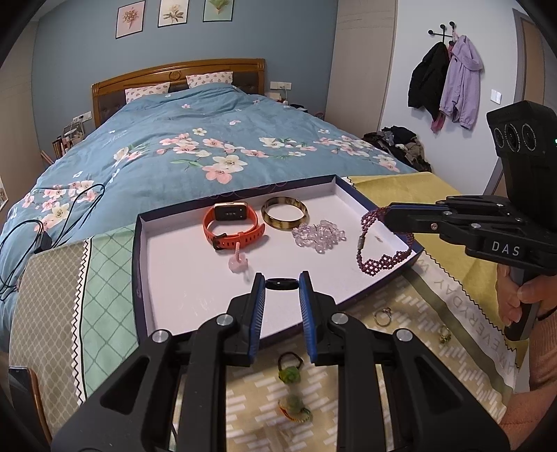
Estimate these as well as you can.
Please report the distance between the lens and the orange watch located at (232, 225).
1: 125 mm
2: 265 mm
2: 265 mm
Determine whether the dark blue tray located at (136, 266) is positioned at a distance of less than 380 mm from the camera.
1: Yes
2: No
1: Yes
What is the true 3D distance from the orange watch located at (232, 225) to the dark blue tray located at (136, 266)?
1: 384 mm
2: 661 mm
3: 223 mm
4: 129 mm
4: 129 mm
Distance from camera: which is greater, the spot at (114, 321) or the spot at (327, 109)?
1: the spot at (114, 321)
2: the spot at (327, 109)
2: the spot at (327, 109)
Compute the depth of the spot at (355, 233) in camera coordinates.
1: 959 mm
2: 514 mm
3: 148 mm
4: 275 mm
4: 275 mm
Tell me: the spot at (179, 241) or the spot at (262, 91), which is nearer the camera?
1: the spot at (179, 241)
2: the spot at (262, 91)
1: the spot at (179, 241)
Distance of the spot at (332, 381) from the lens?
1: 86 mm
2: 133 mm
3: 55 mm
2: 133 mm
